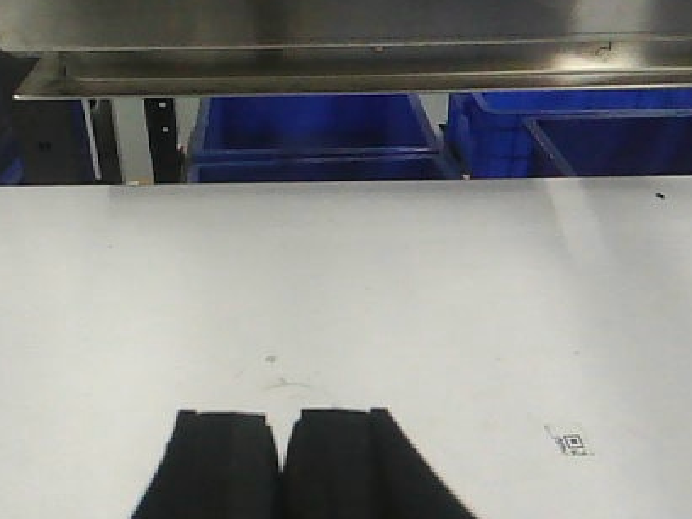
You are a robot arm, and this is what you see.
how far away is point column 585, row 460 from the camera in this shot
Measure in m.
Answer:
0.417 m
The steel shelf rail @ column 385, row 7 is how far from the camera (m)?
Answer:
0.503 m
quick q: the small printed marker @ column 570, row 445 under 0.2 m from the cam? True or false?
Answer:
false
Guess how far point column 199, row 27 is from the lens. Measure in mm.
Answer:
502 mm
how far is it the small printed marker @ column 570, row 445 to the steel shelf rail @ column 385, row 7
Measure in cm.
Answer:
26.8 cm
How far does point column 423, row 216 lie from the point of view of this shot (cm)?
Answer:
56.6 cm
